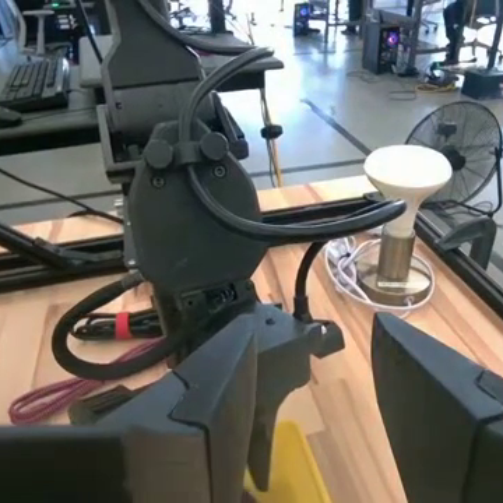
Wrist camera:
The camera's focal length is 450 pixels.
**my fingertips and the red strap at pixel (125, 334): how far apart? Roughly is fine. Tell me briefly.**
The red strap at pixel (125, 334) sits 44 centimetres from the gripper's fingertips.

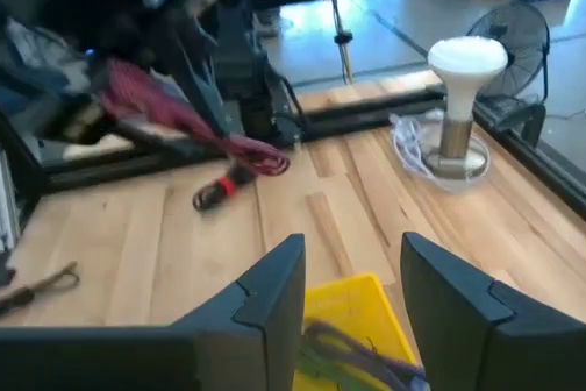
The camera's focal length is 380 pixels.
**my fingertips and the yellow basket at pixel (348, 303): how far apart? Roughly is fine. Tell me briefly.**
The yellow basket at pixel (348, 303) sits 27 centimetres from the gripper's fingertips.

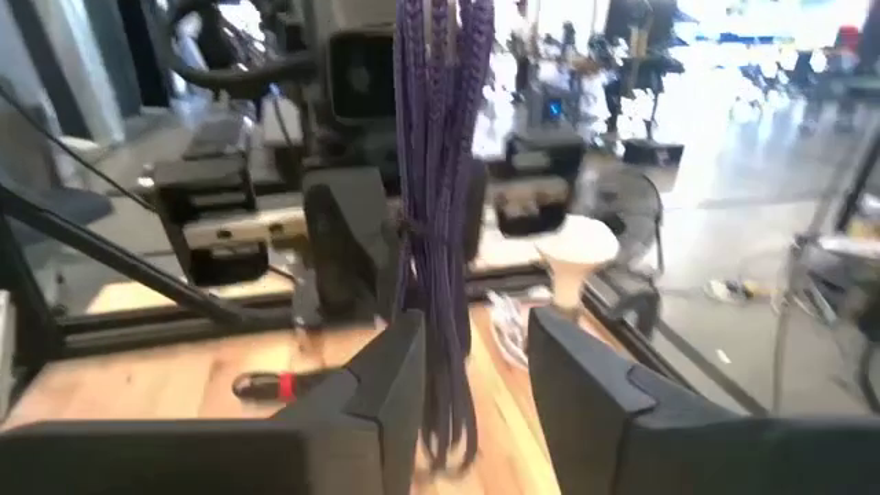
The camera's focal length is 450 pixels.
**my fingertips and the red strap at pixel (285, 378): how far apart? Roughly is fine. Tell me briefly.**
The red strap at pixel (285, 378) sits 45 centimetres from the gripper's fingertips.

